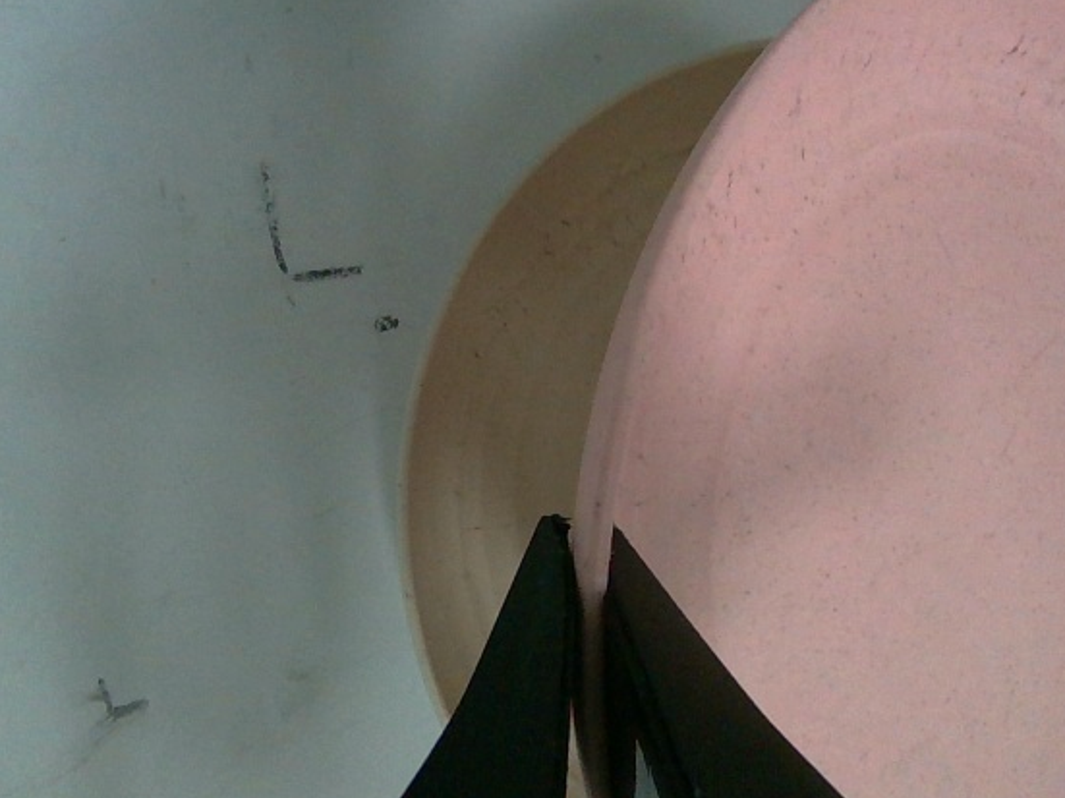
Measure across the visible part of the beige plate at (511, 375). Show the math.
Physical span ≈ 13.2 cm
Opposite edges: (417, 633), (640, 90)
Span in pixels = √((640 − 417)² + (633 − 90)²) = 587 px
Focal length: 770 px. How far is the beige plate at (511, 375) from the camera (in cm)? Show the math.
Distance = focal length × physical span / span in pixels = 770 × 13.2 / 587 = 17.3 cm
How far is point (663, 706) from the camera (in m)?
0.068
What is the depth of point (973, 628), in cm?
14.9
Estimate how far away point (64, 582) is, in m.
0.171
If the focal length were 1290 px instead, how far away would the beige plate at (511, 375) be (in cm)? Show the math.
Distance = focal length × physical span / span in pixels = 1290 × 13.2 / 587 = 29.0 cm
